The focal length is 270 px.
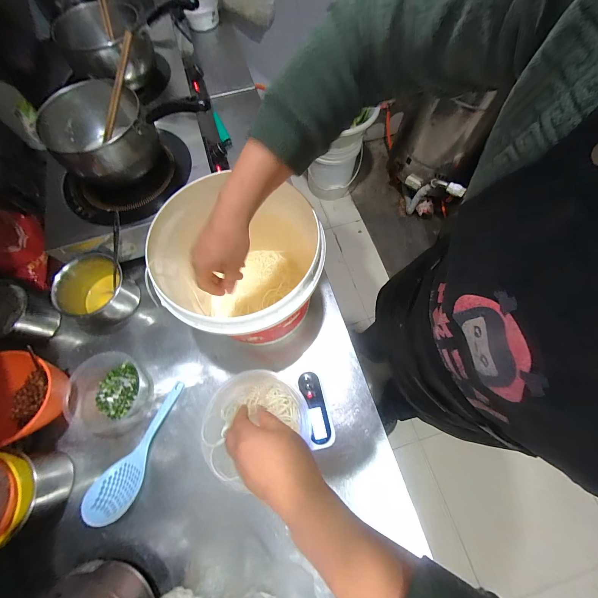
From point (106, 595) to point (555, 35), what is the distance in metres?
0.755

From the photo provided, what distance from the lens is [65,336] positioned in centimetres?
61.9

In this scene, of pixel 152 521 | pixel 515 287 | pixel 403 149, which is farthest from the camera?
pixel 403 149

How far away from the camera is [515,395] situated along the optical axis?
0.228 metres

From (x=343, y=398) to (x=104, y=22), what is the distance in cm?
105.2

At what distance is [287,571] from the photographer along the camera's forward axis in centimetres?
44.9

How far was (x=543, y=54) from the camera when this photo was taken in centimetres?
15.6

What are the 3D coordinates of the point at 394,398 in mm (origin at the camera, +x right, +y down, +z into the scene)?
(416, 435, 1162)

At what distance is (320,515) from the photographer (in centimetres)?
23.3

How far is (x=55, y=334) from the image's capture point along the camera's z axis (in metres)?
0.613

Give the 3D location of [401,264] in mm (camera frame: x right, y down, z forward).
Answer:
(594, -199, 1545)

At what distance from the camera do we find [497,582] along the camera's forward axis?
3.105 feet

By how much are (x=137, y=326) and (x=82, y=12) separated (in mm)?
764

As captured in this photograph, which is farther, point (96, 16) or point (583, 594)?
point (583, 594)

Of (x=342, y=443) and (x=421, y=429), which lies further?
(x=421, y=429)

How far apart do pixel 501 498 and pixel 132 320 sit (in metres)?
1.468

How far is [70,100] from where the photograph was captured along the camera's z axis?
532 mm

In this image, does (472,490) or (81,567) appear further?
(472,490)

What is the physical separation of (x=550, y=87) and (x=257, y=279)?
53.1 cm

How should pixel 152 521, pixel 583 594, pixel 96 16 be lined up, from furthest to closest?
pixel 583 594 > pixel 96 16 > pixel 152 521

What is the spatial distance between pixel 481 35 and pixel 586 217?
0.149m

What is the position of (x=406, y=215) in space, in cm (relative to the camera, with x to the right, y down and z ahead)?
(63.9, -49.6, 157.6)

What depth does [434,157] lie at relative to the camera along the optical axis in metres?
1.377
